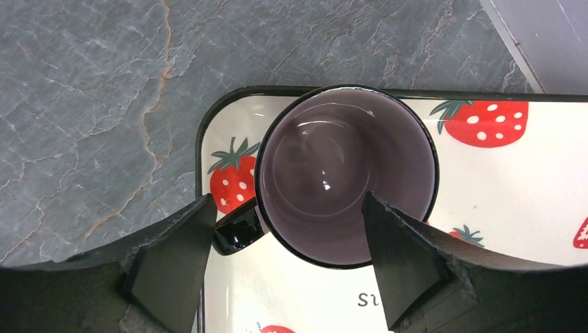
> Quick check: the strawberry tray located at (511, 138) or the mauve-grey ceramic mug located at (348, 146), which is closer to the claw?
The mauve-grey ceramic mug.
